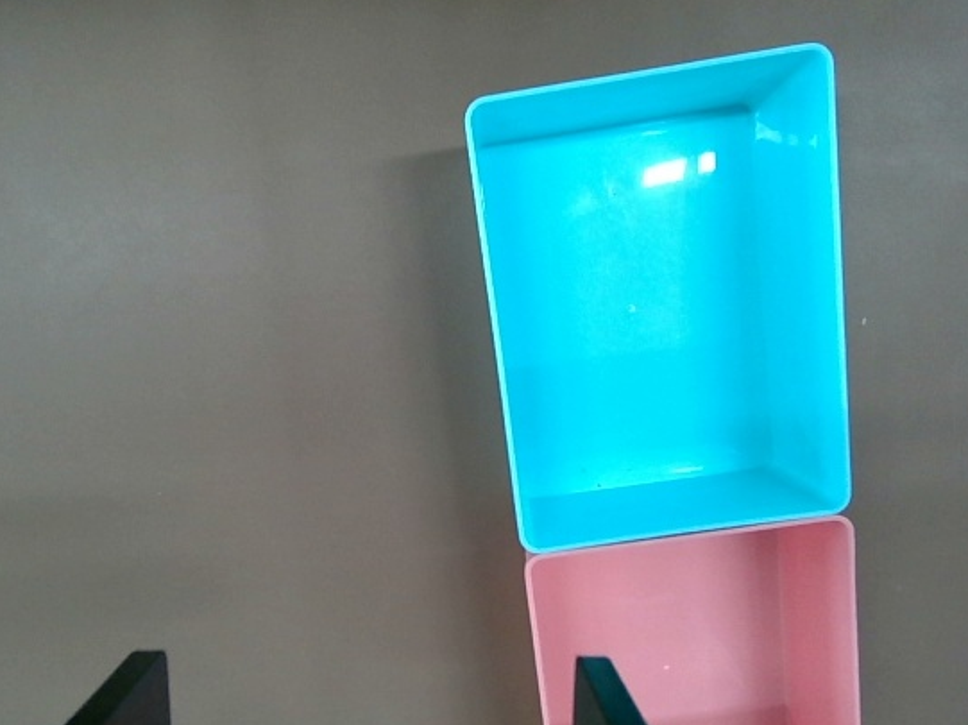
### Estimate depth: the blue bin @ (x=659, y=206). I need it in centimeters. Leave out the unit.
54.5

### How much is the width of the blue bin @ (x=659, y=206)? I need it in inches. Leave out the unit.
9.7

